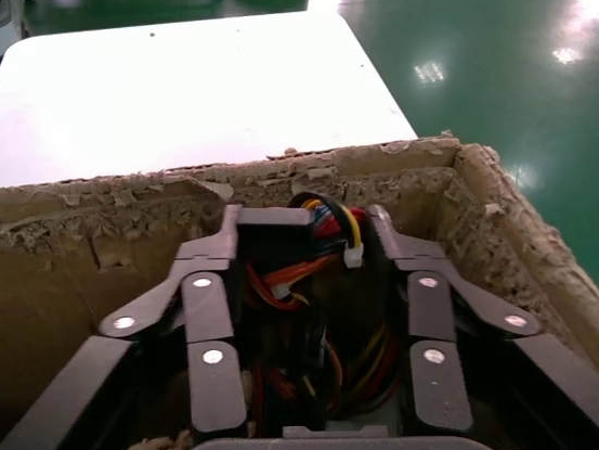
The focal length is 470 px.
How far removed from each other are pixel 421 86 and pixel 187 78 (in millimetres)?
1468

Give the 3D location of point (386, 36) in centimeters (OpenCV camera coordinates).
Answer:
(40.2, -88.1, 221.1)

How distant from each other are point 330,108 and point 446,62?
1.65 meters

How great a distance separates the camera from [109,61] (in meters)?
0.72

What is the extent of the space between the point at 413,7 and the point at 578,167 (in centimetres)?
124.8

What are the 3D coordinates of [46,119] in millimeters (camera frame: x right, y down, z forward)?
(-346, -144, 622)

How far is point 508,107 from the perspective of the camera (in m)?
1.86

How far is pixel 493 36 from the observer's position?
2228 millimetres

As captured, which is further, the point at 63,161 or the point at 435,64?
the point at 435,64

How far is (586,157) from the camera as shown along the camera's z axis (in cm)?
168.3

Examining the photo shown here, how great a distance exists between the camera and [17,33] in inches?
79.71

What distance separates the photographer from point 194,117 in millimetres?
627

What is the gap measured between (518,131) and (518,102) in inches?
7.46

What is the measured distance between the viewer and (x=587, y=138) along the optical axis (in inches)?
69.12

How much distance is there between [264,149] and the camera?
58.5cm

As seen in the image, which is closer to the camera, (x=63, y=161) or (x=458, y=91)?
(x=63, y=161)

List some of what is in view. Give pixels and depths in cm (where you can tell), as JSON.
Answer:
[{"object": "box wall", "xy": [135, 184]}, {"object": "white table", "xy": [179, 81], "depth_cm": 68.2}]
